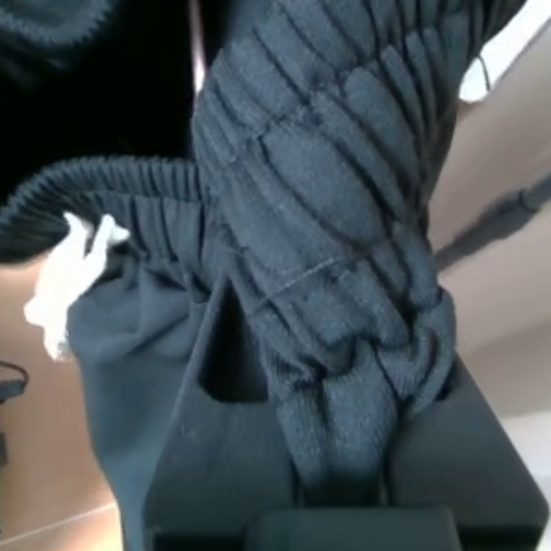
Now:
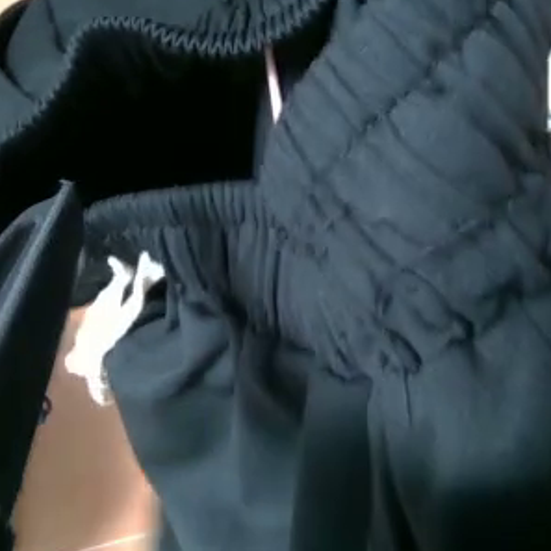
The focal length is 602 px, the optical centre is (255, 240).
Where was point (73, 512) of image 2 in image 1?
[63, 481]
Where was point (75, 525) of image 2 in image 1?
[66, 494]
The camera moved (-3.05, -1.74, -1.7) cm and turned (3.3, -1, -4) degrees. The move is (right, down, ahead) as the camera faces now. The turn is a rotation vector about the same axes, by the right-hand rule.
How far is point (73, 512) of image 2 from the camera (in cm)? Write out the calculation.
Same point in image 1: (63, 481)
Lens distortion: small
Without the rotation = (63, 481) rotated by (-3.3, 1, 4) degrees = (52, 507)
Shift in x = 52 - 73 = -21 px
Pixels from centre = 52 - 255 = -203 px
Depth = (focal length × move right - pixels from centre × move ahead) / shift = (602 × (-3.05) - (-203) × (-1.7)) / (-21) = (-1836.1 - 345.1) / (-21) = -2181.2 / (-21) = 103.9 cm
